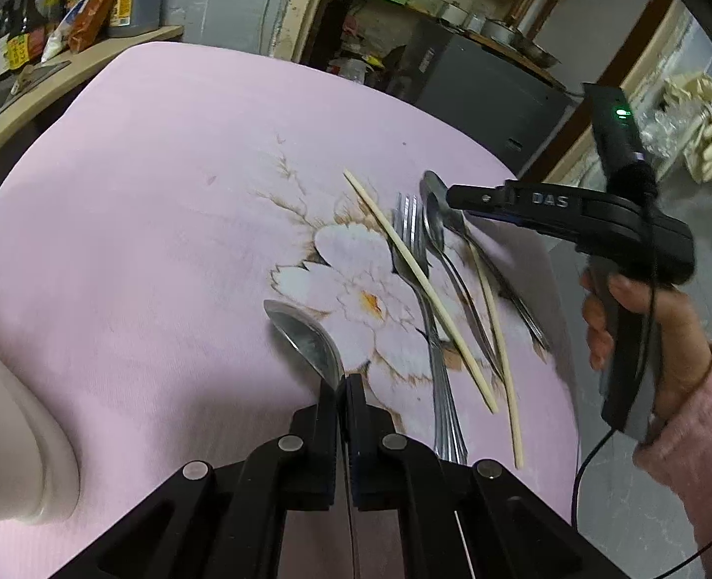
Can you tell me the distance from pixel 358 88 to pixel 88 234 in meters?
0.287

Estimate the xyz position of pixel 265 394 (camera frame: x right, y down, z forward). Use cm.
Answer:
(-3.8, 4.4, 12.0)

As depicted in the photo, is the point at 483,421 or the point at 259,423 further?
the point at 483,421

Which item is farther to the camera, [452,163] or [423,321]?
[452,163]

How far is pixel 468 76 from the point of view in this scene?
0.732 metres

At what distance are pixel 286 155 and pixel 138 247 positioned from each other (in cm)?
12.7

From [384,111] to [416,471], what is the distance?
0.313 m

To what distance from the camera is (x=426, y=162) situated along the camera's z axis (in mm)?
264

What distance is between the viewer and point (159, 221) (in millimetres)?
145

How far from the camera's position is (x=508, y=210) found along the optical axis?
157 mm

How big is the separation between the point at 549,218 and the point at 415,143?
0.178 metres

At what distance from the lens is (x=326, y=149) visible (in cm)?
22.7

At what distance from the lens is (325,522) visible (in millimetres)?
97

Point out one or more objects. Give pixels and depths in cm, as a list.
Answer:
- pink cloth (145,232): 13.9 cm
- spoon (307,344): 12.9 cm

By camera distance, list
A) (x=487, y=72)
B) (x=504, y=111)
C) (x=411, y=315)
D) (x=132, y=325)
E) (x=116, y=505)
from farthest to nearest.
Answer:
(x=504, y=111) > (x=487, y=72) > (x=411, y=315) > (x=132, y=325) > (x=116, y=505)

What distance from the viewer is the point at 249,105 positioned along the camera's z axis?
0.218m

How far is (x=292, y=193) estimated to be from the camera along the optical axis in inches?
7.55

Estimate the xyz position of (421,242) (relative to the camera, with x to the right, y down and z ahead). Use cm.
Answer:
(4.5, -3.2, 20.7)
